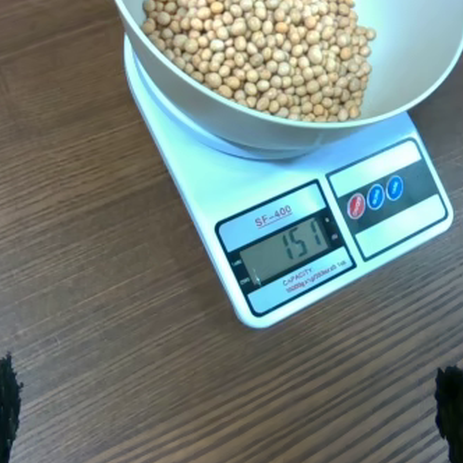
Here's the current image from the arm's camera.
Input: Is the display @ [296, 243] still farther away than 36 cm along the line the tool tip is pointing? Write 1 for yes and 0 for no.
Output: 0
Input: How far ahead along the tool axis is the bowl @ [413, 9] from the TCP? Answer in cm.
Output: 19.3
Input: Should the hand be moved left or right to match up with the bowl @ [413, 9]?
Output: right
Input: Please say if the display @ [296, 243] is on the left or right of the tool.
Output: right
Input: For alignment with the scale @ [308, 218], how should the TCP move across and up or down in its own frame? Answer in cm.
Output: right 4.0; down 3.5
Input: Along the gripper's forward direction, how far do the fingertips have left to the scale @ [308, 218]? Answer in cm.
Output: 16.1
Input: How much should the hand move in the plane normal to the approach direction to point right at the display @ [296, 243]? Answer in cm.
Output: right 3.2; down 4.6
